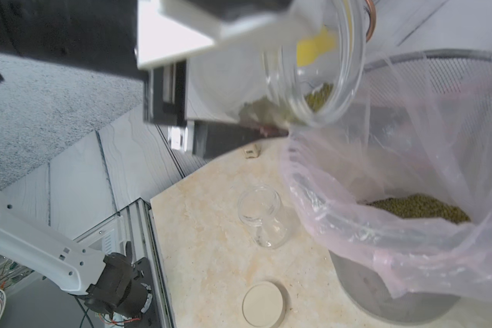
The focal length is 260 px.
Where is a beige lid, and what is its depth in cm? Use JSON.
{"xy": [263, 305], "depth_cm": 44.2}
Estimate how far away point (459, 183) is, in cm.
34.0
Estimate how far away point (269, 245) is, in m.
0.52
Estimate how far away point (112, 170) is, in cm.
65.3
